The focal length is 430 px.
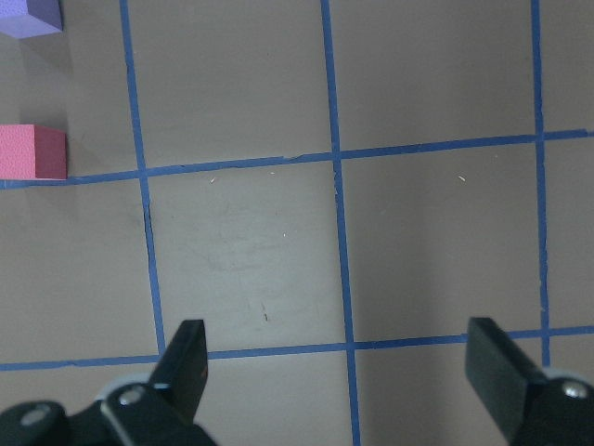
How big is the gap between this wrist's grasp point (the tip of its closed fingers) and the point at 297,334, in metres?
0.404

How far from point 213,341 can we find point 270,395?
0.101m

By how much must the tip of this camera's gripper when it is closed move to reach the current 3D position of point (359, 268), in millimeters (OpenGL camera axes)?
(57, -20, -377)

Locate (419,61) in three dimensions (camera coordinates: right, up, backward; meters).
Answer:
(0.134, 0.187, -0.507)

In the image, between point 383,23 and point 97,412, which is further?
point 383,23

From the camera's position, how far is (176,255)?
0.545 metres

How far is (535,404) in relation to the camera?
0.324 ft

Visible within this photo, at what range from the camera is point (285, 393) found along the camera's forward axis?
1.829 ft

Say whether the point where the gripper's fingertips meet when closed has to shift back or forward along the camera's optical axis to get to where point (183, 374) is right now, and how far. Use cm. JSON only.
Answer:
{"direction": "back", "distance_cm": 4.2}

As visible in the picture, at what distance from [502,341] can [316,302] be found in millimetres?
427

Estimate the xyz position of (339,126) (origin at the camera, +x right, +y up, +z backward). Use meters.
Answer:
(0.041, 0.113, -0.519)

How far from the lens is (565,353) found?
537 mm

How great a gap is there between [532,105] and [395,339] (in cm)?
32.4

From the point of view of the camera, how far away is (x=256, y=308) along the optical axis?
1.796 ft

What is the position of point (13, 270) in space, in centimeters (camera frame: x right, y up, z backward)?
(-37.4, -6.3, -55.6)

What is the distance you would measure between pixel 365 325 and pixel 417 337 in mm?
67

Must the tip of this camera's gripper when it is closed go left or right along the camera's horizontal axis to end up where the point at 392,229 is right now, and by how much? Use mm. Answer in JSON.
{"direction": "right", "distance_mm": 95}

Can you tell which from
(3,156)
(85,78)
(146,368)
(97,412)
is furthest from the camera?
(146,368)

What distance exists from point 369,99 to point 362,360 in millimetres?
322

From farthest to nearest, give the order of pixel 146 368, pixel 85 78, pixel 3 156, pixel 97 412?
pixel 146 368, pixel 85 78, pixel 3 156, pixel 97 412

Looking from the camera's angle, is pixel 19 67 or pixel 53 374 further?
pixel 53 374

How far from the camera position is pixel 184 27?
51.5 cm

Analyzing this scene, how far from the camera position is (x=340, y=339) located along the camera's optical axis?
54.7cm

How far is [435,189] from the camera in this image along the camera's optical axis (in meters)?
0.522

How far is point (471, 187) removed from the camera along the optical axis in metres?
0.520

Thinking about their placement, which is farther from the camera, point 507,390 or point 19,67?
point 19,67

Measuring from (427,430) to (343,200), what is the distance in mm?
315
